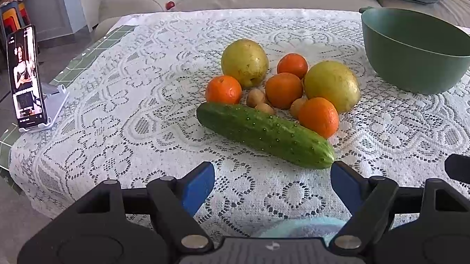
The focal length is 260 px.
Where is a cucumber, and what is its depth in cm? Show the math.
Pixel: (271, 134)
Opposite edges: (259, 150), (272, 115)
Span in the image = sqrt((272 - 259)^2 + (150 - 115)^2) = 37 px
Physical span ≈ 3.7 cm
Distance from the camera = focal length * physical span / span in the image = 260 * 3.7 / 37 = 26.0 cm
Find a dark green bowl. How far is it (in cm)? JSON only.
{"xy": [415, 51], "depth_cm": 28.4}
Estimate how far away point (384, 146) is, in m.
0.270
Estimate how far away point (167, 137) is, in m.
0.293
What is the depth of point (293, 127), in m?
0.246
